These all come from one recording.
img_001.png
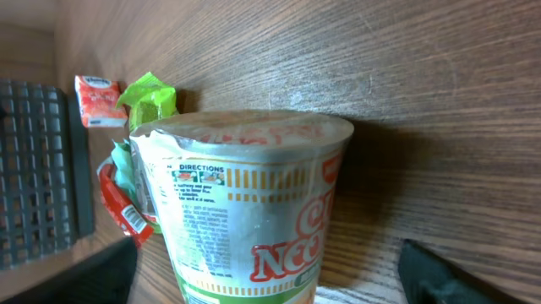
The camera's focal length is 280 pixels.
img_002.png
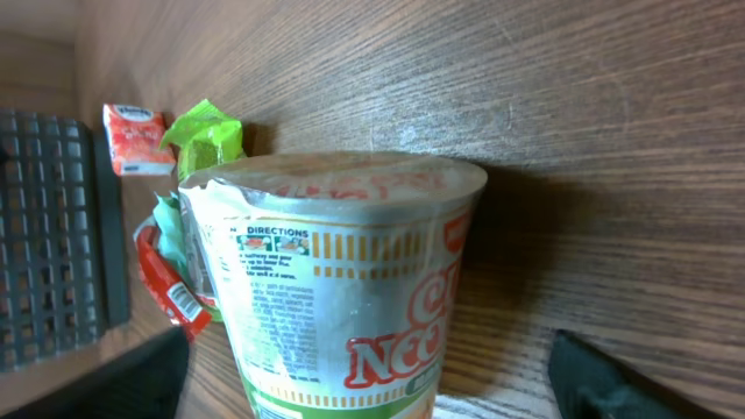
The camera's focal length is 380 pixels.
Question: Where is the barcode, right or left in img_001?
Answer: left

